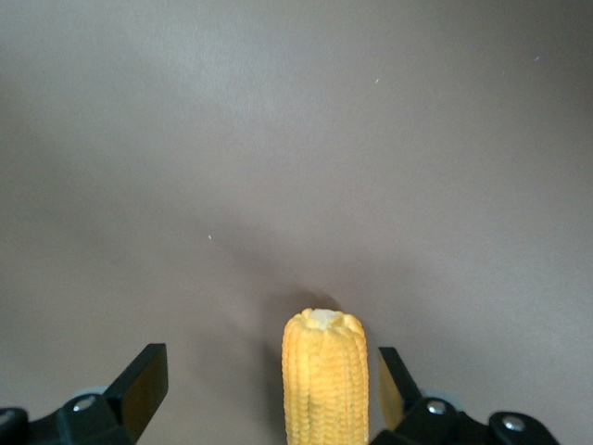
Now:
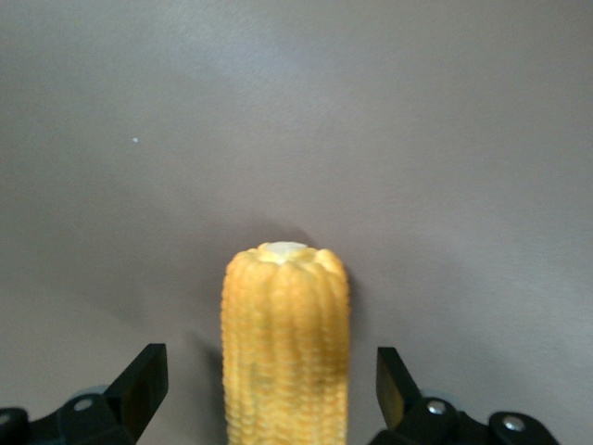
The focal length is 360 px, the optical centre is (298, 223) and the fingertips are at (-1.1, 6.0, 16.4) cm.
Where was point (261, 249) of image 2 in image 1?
[306, 316]
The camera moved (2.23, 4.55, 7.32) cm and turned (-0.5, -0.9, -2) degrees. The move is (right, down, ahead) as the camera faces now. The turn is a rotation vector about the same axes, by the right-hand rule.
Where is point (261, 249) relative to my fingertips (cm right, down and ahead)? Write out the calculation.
Same point in image 1: (306, 316)
Lens distortion: small
Without the rotation = (306, 316) rotated by (0.5, 0.9, 2) degrees = (308, 313)
Disparity in y = 313 - 249 = 64 px
Pixels from centre = 313 - 223 = 90 px
Depth = (focal length * move down - pixels from centre * move ahead) / disparity = (360 * 4.55 - 90 * 7.32) / 64 = (1638 - 658.8) / 64 = 979.2 / 64 = 15.3 cm
Right of the camera = (x - centre x) * depth / focal length = (261 - 298) * 15.3 / 360 = -1.6 cm
Down from the camera = (y - centre y) * depth / focal length = (249 - 223) * 15.3 / 360 = 1.1 cm
Offset = (right, down, depth) - fingertips = (-1.6, 1.1, 15.3) - (-1.1, 6.0, 16.4) = (-0.5, -4.9, -1.1) cm
Between the fingers? no
